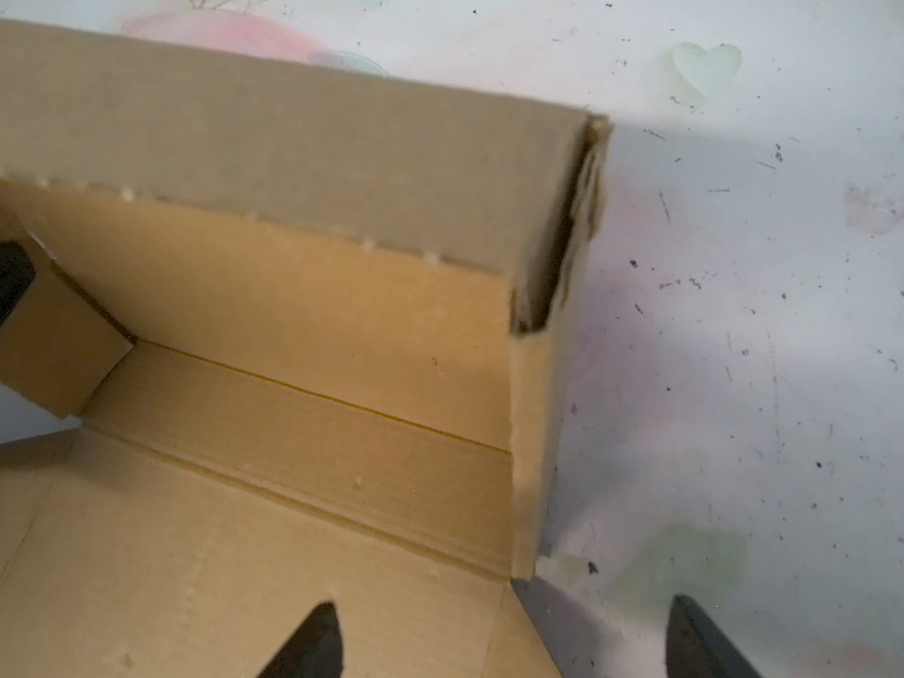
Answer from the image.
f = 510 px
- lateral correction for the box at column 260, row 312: Left
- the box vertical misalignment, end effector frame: Up by 1.3 centimetres
